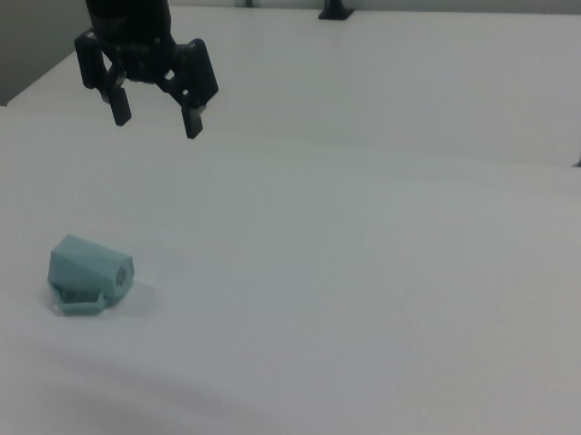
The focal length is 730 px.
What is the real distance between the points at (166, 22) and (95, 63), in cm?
10.8
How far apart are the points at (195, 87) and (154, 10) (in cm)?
8.0
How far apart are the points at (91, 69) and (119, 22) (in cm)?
10.3
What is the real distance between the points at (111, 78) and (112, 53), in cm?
2.7
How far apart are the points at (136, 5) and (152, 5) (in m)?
0.016
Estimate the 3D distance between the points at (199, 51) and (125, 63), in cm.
8.2
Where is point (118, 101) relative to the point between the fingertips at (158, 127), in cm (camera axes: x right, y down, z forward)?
-4.2, -2.7, 0.4
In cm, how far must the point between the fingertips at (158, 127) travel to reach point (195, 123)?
5.7
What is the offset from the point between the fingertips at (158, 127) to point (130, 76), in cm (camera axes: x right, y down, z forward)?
-2.4, -4.8, -3.8
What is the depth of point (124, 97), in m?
0.776
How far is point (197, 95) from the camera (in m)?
0.694
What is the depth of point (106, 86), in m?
0.750
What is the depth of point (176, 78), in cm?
70.5
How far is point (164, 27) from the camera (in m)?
0.680
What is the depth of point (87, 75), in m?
0.755
